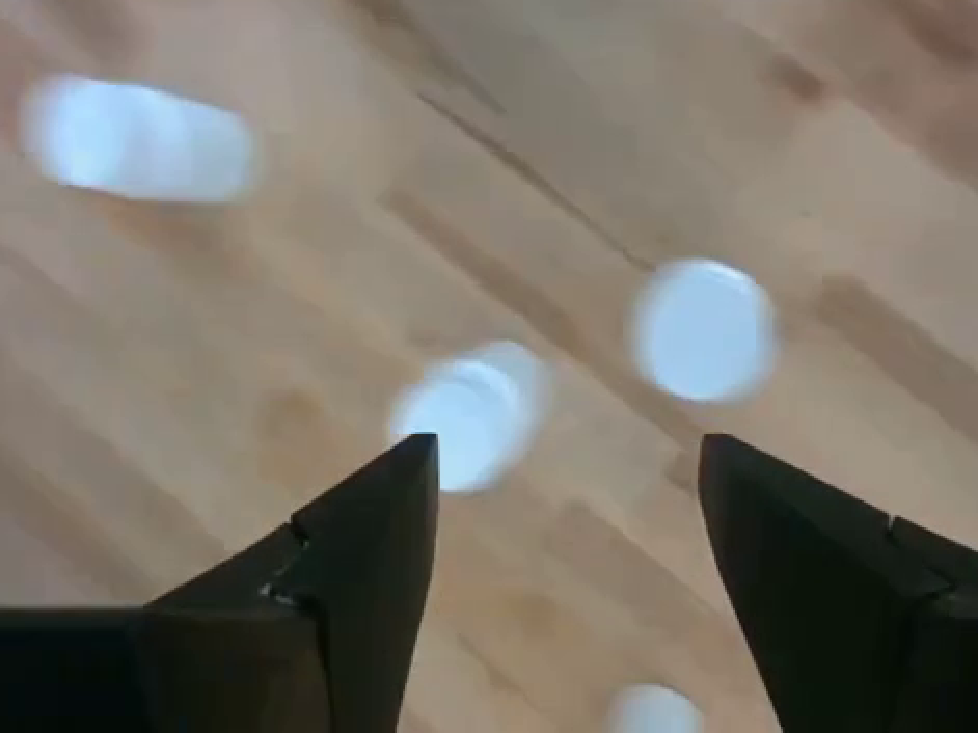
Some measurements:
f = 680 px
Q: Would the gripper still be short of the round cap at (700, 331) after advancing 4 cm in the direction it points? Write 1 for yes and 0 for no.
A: 1
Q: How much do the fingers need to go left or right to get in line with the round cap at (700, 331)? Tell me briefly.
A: 3.9 cm to the right, more or less.
